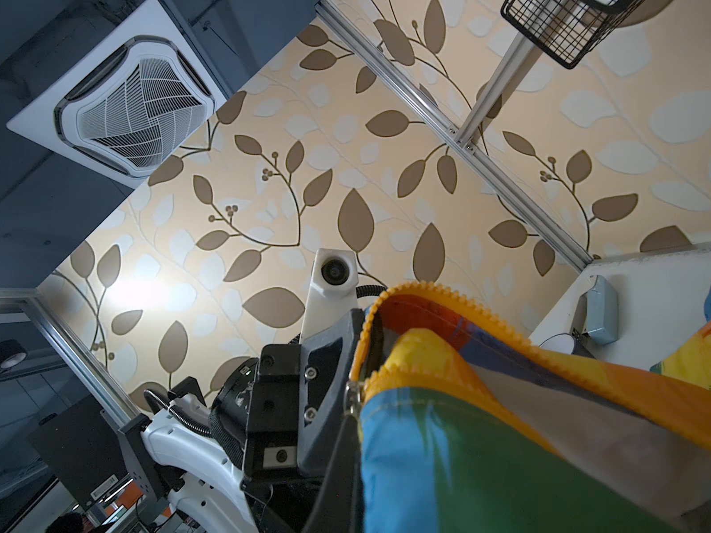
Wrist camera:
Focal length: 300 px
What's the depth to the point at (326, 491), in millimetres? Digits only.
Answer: 64
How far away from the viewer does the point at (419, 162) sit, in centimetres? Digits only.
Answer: 78.3
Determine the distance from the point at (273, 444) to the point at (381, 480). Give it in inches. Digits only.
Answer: 5.9
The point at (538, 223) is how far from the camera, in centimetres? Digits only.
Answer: 74.0
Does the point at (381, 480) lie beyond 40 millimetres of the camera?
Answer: Yes
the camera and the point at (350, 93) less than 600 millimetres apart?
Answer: No
